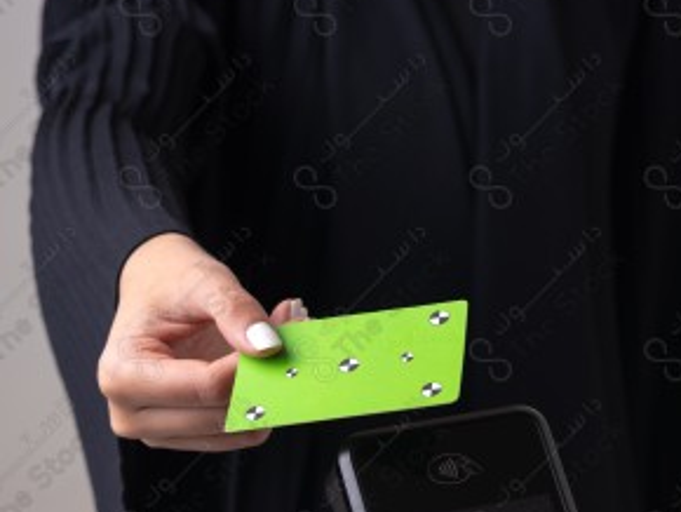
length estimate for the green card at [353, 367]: 82 mm
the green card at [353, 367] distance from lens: 1010 mm
